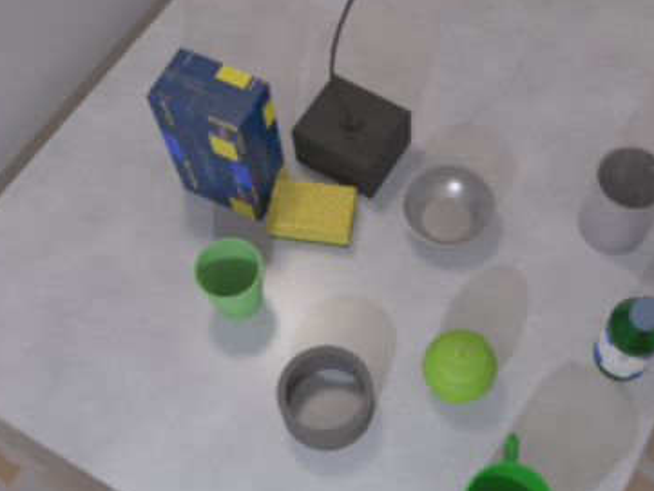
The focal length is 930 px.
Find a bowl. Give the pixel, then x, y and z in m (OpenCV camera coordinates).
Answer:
(448, 207), at (0.134, -0.042, 1.015)

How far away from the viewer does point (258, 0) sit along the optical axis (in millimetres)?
1165

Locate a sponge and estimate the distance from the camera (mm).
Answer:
[312,212], 987 mm

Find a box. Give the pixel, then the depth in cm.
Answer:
(220,131), 88.3 cm

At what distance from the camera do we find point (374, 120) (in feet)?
3.275

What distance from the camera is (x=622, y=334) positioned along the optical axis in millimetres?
844

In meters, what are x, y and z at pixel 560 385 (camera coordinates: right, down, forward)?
(0.237, 0.142, 0.920)

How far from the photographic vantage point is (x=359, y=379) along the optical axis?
91.9cm

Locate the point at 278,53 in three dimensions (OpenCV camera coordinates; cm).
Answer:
(-5.6, -22.9, 112.8)

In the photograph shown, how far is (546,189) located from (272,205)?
0.304 metres

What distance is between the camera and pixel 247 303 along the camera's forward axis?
3.055 ft

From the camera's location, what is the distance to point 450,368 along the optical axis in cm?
86.8

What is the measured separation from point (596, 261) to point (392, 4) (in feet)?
1.365

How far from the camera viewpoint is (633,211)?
2.924 ft

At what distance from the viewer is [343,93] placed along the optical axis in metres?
1.016

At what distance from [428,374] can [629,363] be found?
0.638 ft

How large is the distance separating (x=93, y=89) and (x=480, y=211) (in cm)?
50.7
